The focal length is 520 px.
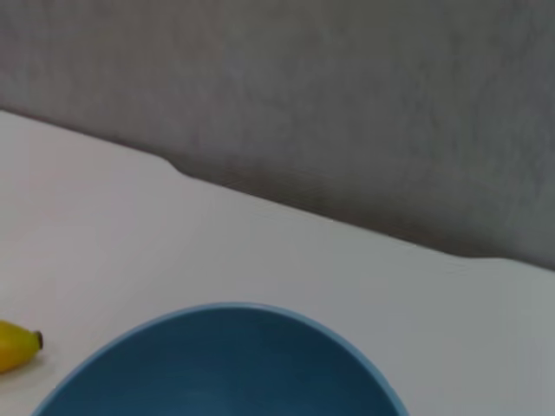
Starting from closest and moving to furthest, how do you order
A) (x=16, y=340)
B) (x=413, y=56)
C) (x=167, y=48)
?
1. (x=16, y=340)
2. (x=413, y=56)
3. (x=167, y=48)

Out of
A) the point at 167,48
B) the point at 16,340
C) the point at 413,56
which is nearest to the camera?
the point at 16,340

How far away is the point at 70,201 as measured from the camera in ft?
1.794

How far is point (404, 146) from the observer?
1.715ft

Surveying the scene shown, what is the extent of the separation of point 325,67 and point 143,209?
0.235 metres

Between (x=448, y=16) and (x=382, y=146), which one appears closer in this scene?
(x=448, y=16)

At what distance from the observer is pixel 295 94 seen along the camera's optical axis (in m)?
0.538

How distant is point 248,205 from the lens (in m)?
0.577

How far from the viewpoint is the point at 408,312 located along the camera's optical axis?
1.476 ft

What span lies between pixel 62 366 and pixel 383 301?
259 mm

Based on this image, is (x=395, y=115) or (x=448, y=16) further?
(x=395, y=115)

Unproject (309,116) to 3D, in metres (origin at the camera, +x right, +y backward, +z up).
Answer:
(0.027, -0.545, 0.097)

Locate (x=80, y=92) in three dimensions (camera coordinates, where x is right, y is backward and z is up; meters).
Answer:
(-0.250, -0.651, 0.144)

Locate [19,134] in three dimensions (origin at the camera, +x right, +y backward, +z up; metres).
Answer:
(-0.332, -0.668, 0.094)

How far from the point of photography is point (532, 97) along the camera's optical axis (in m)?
0.457

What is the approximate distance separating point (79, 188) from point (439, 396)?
415 millimetres

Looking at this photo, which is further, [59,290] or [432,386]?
[59,290]

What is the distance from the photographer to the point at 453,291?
0.483 metres

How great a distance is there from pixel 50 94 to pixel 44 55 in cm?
5.2

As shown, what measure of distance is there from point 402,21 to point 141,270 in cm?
31.6

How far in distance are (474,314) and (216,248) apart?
23.9 centimetres

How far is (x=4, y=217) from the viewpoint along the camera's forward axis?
1.673 ft

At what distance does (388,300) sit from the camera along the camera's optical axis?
0.461 m
